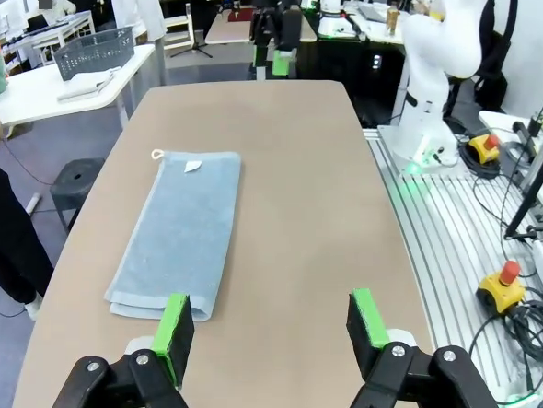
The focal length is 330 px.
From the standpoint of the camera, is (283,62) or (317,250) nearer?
(283,62)

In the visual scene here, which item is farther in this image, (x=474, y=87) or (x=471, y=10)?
(x=474, y=87)

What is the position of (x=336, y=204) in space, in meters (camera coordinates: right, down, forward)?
(0.116, 0.000, 0.593)

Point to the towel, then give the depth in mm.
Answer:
[179,230], 549 mm

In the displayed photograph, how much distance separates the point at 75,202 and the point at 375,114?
2.130 metres

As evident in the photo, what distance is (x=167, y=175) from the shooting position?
653mm

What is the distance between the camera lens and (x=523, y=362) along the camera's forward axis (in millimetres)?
473

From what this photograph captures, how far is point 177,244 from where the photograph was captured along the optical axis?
1.733 feet

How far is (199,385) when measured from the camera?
370mm

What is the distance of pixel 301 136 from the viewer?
2.455 ft

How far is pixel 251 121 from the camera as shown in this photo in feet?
2.613

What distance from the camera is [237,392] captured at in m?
0.365

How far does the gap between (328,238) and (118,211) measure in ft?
1.264

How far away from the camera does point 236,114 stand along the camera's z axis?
0.820 metres

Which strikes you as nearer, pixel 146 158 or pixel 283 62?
pixel 283 62

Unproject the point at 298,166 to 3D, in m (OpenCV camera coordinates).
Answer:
(0.055, -0.076, 0.670)

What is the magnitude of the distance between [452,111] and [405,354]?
323.0 centimetres

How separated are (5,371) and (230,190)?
1.517 metres
